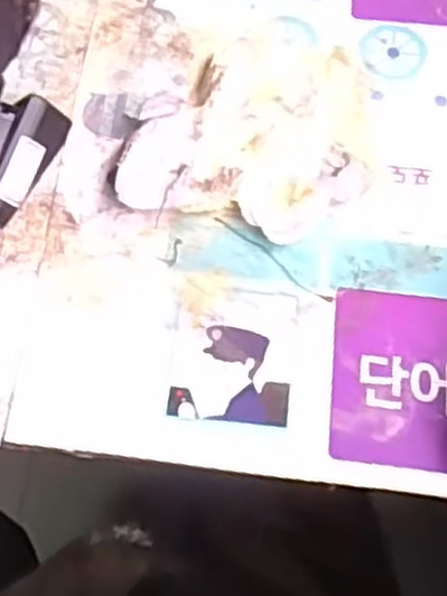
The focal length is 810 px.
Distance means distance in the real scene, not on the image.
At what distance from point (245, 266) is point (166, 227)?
4.8 cm

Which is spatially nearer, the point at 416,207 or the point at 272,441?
the point at 272,441

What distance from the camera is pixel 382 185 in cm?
43.7

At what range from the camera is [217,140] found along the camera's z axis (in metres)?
0.430

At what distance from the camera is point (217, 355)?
1.342 feet

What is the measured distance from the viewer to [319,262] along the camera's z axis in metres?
0.422

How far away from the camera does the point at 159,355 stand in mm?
410

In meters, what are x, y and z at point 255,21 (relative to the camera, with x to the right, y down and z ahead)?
(0.020, -0.165, 0.472)

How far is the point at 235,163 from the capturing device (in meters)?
0.423

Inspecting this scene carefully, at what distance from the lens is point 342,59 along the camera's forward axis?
458 millimetres

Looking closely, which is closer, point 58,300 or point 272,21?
point 58,300

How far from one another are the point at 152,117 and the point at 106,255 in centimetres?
8.0

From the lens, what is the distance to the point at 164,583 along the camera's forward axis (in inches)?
24.24

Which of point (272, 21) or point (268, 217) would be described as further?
point (272, 21)

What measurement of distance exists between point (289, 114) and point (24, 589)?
0.444 meters

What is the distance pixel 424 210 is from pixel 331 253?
5.8cm

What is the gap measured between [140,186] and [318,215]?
0.310 ft

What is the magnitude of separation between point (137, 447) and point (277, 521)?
32.0cm

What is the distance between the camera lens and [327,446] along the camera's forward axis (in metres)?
0.393

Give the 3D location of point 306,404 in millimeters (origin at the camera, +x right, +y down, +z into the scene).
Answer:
(40, 50, 400)

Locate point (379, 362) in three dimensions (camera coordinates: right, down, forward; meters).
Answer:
(0.076, 0.031, 0.407)
